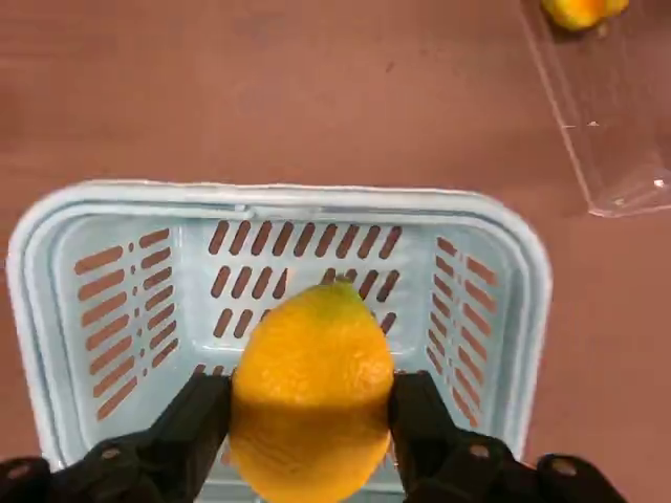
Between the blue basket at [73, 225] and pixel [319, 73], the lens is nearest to the blue basket at [73, 225].
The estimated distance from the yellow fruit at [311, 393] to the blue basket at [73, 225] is 20.7 centimeters.
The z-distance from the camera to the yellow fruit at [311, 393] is 11.8 centimeters.
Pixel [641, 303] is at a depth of 42.9 centimeters.
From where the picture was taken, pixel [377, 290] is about 42.6 centimeters away.
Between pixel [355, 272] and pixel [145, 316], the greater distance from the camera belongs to pixel [355, 272].
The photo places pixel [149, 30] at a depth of 36.7 centimeters.
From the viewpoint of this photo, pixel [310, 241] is 41.4 centimeters away.
